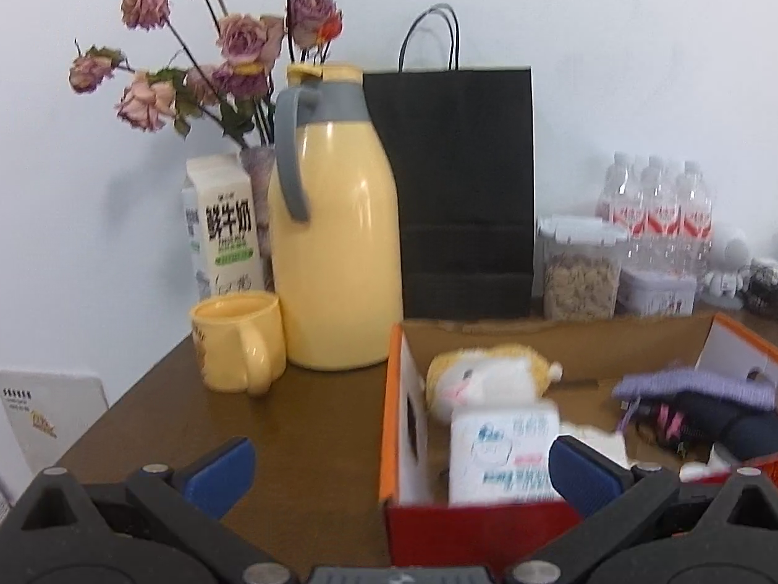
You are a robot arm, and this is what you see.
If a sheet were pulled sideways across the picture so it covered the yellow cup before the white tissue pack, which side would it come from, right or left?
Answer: left
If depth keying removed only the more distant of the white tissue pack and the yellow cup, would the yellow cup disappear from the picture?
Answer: yes
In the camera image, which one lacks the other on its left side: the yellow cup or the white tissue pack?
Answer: the yellow cup
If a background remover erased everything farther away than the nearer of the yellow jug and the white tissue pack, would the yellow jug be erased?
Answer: yes
